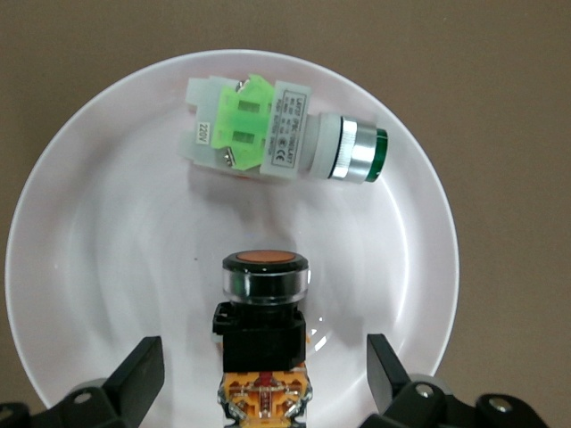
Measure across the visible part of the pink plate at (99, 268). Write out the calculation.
Actual size ≈ 18.2 cm
Edge pixels: (8, 238), (456, 238)
Size in pixels = 456 - 8 = 448 px
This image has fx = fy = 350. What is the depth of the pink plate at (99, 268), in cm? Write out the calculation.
Distance = focal length * actual size / size in pixels = 350 * 18.2 / 448 = 14.2 cm
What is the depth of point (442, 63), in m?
0.165
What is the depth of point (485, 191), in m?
0.167
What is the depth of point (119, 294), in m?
0.153
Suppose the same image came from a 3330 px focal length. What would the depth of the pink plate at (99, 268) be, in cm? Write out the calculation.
Distance = focal length * actual size / size in pixels = 3330 * 18.2 / 448 = 135.3 cm
